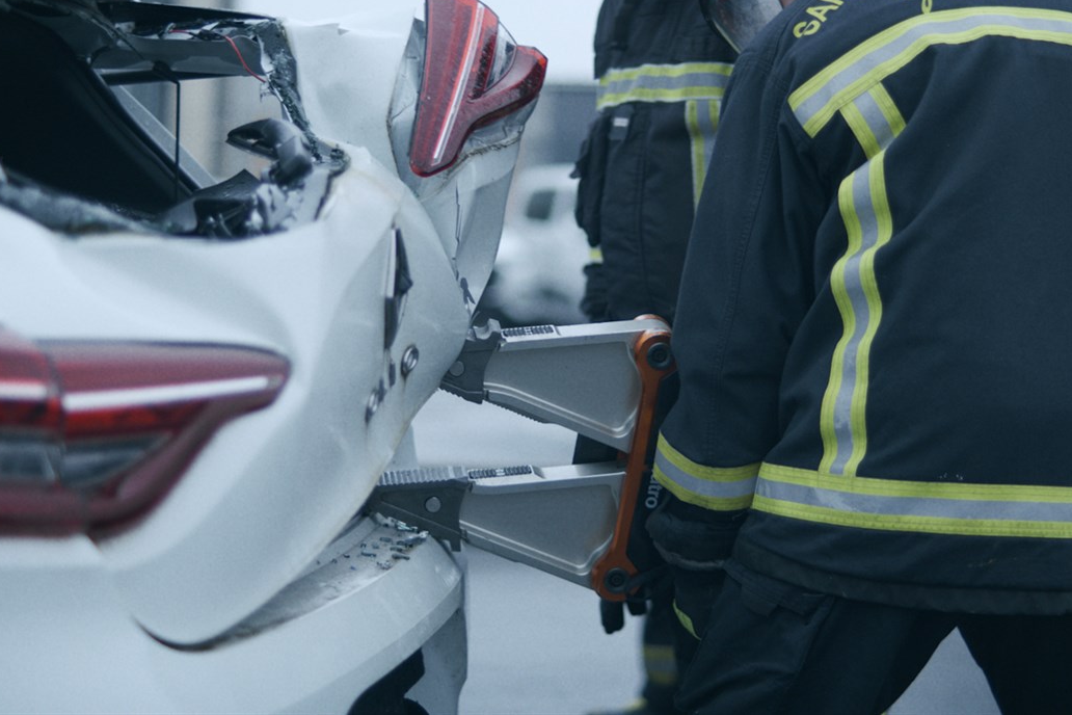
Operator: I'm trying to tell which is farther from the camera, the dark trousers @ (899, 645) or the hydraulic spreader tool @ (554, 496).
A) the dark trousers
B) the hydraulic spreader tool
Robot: B) the hydraulic spreader tool
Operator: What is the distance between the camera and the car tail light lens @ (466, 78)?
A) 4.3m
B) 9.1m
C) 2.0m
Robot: C) 2.0m
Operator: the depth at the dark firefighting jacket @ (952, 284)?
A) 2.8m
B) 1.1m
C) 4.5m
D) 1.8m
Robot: D) 1.8m
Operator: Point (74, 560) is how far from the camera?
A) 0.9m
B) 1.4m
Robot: B) 1.4m
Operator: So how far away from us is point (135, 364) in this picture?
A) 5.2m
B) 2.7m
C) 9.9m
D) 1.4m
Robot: D) 1.4m
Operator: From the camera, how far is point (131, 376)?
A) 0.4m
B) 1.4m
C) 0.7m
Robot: B) 1.4m
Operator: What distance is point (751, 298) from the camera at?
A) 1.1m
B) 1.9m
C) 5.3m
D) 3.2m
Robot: B) 1.9m
